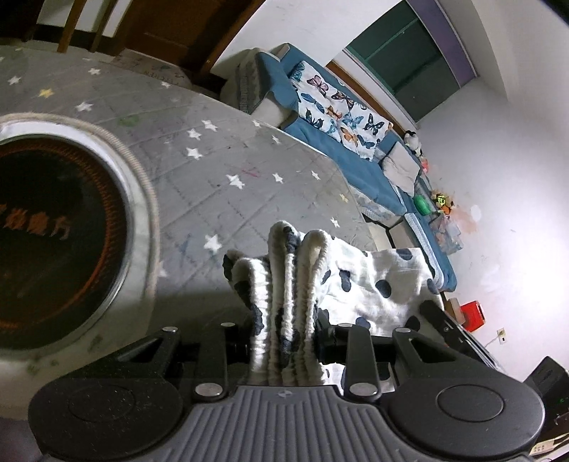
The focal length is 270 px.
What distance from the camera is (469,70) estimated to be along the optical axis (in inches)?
91.87

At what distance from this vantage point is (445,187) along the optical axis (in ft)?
9.21

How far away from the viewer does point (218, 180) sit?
0.34 m

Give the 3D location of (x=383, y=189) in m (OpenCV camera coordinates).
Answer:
(0.853, -0.530, 2.179)

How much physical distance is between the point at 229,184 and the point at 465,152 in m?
3.46

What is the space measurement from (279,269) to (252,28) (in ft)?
6.99

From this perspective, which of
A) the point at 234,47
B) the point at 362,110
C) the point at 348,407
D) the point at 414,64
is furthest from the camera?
the point at 414,64

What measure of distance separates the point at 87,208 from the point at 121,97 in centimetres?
20.6

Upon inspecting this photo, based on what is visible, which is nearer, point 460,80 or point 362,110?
point 362,110

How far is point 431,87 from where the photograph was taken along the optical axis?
2682 mm

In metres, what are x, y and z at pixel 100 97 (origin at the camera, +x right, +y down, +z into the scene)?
(-0.260, -0.213, 0.253)

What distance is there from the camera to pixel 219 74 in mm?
1735

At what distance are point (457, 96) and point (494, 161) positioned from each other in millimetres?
1183

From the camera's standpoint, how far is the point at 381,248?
232.2 centimetres

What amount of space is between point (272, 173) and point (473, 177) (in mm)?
3194

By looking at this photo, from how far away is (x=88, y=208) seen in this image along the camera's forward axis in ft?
0.65

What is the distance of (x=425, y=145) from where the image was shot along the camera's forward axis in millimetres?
3074

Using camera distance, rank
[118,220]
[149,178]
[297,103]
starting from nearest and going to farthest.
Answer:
[118,220]
[149,178]
[297,103]

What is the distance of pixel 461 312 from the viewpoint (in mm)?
1996

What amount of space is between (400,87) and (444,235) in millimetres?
1968

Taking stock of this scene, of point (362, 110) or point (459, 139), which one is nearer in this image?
point (362, 110)

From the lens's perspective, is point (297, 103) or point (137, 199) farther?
point (297, 103)

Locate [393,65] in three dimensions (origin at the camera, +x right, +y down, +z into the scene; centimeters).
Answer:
(130.0, -224.8, 243.8)
